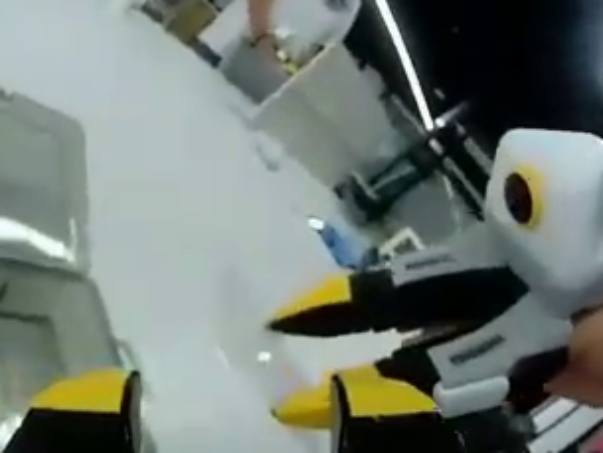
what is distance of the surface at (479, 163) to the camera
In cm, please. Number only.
485.0
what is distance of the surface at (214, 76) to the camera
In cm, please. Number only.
134.4
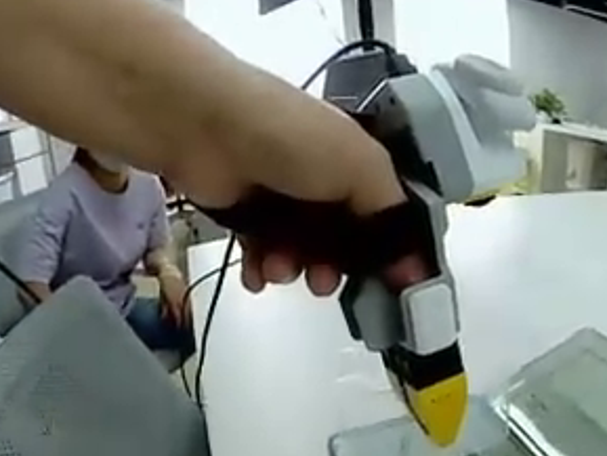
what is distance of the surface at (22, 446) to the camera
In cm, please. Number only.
18.0
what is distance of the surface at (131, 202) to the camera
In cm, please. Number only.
113.4
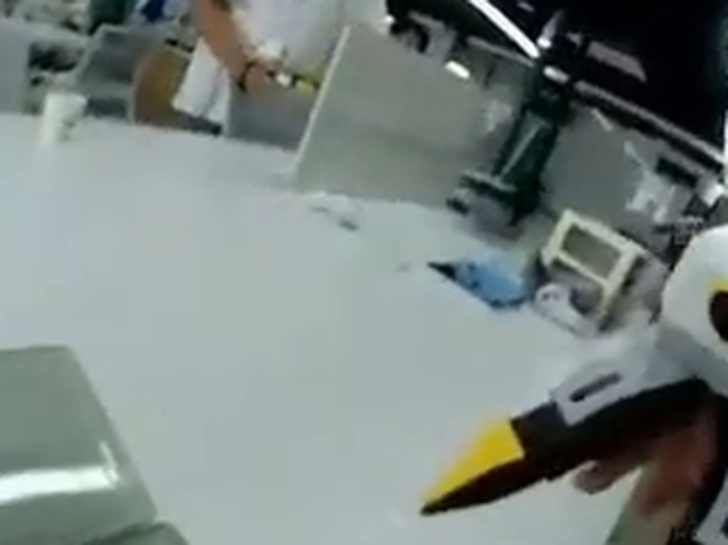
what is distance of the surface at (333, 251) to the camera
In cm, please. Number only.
95.6
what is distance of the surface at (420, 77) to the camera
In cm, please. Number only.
141.3
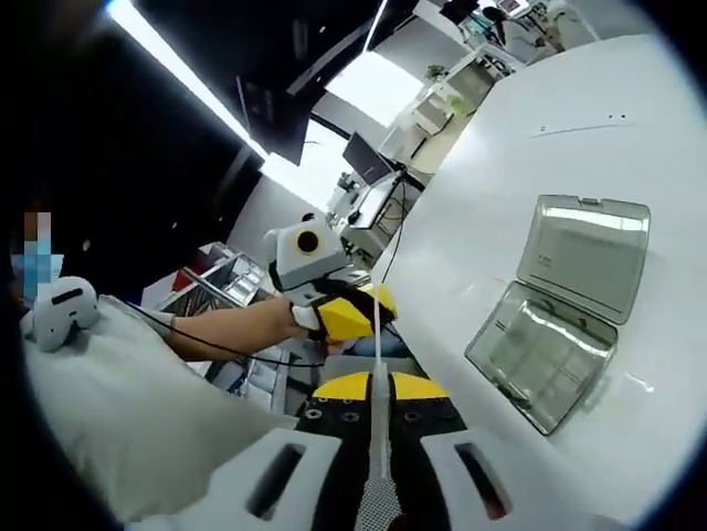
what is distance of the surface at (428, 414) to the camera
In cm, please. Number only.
7.1
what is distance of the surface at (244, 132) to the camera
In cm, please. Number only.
216.6
